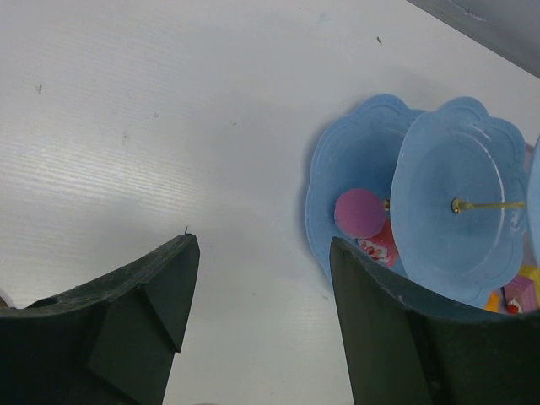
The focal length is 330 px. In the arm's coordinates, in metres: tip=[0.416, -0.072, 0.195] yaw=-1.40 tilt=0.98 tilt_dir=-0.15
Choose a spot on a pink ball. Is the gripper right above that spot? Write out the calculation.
Pink ball: at (359, 214)
Spot straight below the gripper: (189, 224)
Error right in the image ≈ 0.173 m
Error up in the image ≈ 0.011 m
Image right, in the arm's axes = (cos(yaw), sin(yaw)) = (cos(-1.40), sin(-1.40)) = (0.170, -0.985)
Image up, in the arm's axes = (-sin(yaw), cos(yaw)) = (0.985, 0.170)
Move = error right × image right + error up × image up = 0.173 × (0.170, -0.985) + 0.011 × (0.985, 0.170) = (0.040, -0.169) m
New position = tip + move = (0.416, -0.072) + (0.040, -0.169) = (0.456, -0.241) m
Length of the move = √(0.040² + (-0.169)²) = 0.174 m
Lined up (within 0.02 m)? 0.174 ≥ 0.02, so no
